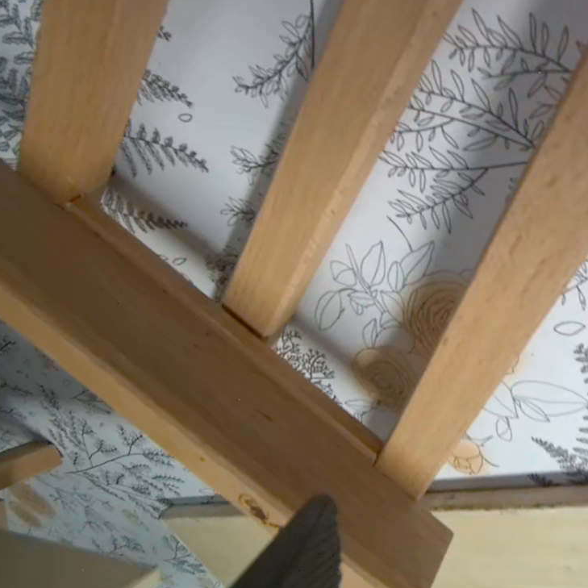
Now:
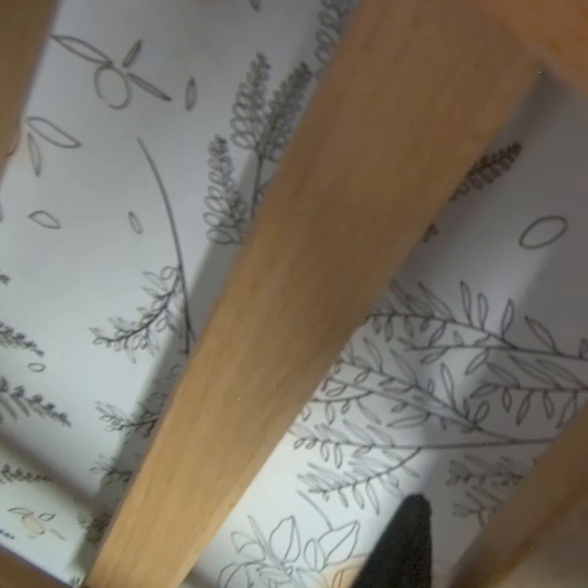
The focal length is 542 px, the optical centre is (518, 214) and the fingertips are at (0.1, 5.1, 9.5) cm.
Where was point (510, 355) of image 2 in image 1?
[563, 77]
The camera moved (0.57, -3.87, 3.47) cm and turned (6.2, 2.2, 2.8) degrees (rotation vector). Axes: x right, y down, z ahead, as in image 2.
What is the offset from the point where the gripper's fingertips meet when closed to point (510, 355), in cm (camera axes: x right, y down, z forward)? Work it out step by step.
Match in image 1: (563, 77)
Lens distortion: small, but non-square pixels can throw off triangulation
Depth by eye ~ 9.2 cm
Right of the camera ~ -0.1 cm
Down from the camera ~ 2.2 cm
Offset = (right, down, depth) - fingertips = (-0.1, 2.2, 9.2) - (0.1, 5.1, 9.5) = (-0.2, -2.9, -0.3) cm
Between the fingers? no
